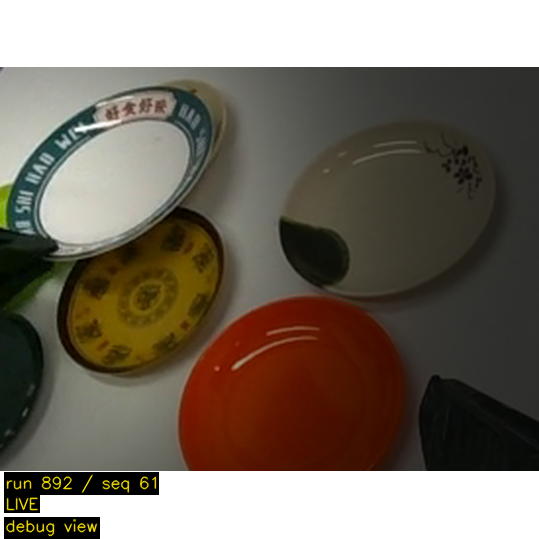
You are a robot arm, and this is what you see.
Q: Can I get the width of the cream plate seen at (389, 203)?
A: ~0.151 m
